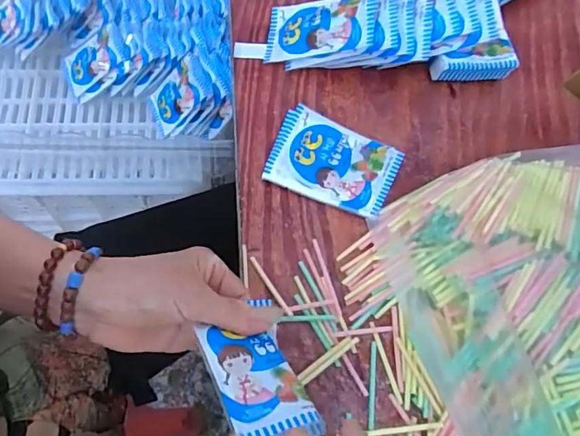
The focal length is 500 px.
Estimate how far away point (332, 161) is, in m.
0.431
